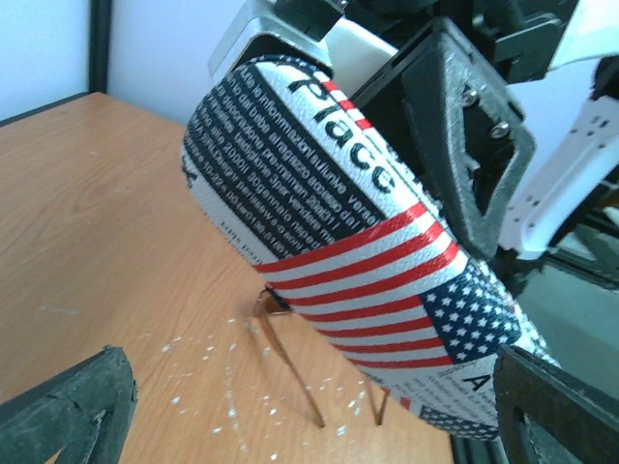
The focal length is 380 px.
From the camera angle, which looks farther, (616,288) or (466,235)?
(616,288)

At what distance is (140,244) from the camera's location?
47.8 centimetres

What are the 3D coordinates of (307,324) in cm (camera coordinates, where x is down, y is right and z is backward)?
(11.4, 0.1, -47.2)

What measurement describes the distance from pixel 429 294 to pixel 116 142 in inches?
25.95

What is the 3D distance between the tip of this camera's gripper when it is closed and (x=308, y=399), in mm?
325

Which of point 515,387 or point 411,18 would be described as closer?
point 515,387

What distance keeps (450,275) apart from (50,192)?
1.776 feet

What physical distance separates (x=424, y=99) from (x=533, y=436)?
11.0 cm

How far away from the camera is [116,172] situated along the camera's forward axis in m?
0.575

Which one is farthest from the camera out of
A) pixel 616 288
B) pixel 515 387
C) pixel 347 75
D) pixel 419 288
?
pixel 616 288

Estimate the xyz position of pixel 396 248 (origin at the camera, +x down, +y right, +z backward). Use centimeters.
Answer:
(0.5, 2.6, -11.1)

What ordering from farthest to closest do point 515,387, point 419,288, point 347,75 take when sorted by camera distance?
point 347,75
point 419,288
point 515,387

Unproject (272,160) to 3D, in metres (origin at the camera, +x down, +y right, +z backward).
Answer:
(-0.022, -0.010, -0.114)

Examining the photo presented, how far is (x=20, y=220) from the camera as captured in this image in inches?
17.26

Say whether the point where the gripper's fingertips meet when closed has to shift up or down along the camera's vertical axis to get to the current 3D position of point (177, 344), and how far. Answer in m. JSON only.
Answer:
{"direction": "down", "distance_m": 0.080}

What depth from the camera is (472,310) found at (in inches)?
4.44

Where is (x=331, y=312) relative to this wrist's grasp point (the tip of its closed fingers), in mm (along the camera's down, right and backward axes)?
(-8, 7, -32)

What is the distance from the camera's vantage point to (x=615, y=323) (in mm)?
756

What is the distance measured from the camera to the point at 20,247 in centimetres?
41.0

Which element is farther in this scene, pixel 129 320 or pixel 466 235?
pixel 129 320

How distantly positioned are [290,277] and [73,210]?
1.516 feet

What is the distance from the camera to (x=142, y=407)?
0.330 m

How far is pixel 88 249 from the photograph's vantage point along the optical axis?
44.2 cm

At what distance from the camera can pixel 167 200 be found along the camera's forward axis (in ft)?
1.853

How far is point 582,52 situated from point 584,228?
44.19 inches

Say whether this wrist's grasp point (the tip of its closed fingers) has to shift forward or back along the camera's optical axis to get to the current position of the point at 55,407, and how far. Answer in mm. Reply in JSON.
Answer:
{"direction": "back", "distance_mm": 28}

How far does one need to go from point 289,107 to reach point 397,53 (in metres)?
0.089
